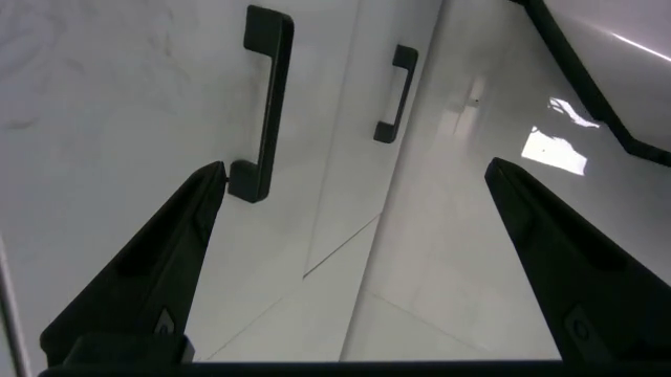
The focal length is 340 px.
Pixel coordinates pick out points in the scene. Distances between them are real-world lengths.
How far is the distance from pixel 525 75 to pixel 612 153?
0.474 feet

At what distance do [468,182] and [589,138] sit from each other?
15.8 centimetres

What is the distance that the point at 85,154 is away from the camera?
0.351ft

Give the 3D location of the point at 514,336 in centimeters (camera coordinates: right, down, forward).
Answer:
(27.3, 21.7, 52.9)

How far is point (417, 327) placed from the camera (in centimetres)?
60.7

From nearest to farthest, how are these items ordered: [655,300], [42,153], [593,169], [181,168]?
[655,300] → [42,153] → [181,168] → [593,169]

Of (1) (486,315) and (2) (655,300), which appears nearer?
(2) (655,300)

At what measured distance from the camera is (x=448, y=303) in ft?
1.871

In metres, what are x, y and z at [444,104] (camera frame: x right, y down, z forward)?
(0.159, -0.137, 0.510)

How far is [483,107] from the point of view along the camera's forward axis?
0.485 meters

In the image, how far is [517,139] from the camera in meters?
0.473

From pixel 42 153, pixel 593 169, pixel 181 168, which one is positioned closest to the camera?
pixel 42 153

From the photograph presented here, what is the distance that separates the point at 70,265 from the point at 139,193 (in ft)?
0.105

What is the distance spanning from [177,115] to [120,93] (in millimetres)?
22

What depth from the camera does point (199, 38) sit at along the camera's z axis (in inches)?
4.92

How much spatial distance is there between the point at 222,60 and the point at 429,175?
447mm

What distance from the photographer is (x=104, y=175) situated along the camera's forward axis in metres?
0.114

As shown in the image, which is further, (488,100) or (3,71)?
(488,100)

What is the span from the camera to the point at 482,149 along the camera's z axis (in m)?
0.496

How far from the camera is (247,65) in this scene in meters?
0.150

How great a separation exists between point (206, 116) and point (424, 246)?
0.488m

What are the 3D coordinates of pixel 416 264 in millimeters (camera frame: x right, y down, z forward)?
(135, 116, 583)

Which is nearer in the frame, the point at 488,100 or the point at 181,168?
the point at 181,168
